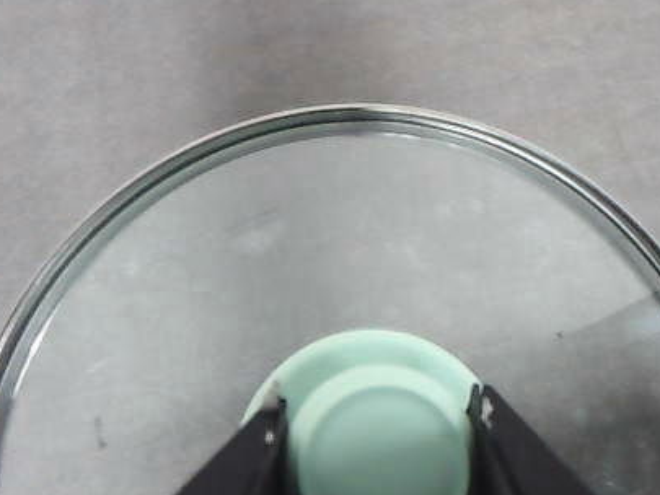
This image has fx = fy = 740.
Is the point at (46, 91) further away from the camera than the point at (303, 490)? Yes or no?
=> Yes
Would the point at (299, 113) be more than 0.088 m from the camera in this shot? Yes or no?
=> Yes
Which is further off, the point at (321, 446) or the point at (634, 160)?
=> The point at (634, 160)
